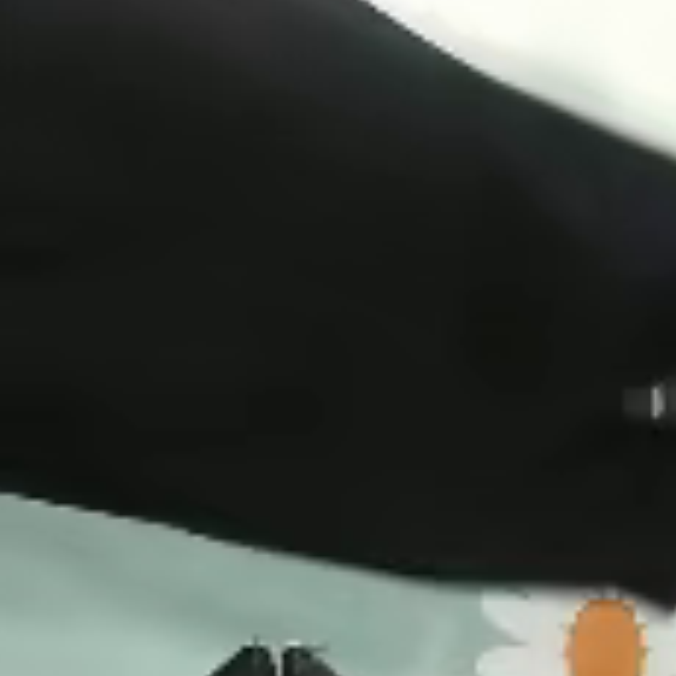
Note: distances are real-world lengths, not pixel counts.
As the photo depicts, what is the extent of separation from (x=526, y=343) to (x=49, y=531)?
180 millimetres

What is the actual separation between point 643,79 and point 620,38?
0.017 metres

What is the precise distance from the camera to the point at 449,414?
1.480 ft

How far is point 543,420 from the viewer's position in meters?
0.474

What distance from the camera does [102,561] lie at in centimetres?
37.6

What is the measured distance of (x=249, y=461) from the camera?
40.7cm

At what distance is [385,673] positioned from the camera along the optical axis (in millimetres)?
425

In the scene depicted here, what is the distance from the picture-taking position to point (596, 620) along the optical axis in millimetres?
480

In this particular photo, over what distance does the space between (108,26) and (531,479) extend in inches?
7.76

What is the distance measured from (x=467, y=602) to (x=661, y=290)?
0.464ft

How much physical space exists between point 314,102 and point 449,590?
0.157 metres

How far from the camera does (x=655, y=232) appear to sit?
0.516 metres

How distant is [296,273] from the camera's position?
1.390 ft

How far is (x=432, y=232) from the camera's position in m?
0.455

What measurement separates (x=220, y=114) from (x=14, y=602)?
151 millimetres

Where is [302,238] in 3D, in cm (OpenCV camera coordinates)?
(-1.1, -3.0, 42.6)

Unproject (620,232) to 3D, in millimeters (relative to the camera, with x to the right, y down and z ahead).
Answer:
(99, -37, 505)

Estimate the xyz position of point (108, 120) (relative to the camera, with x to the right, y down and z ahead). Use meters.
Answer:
(-0.063, -0.059, 0.392)
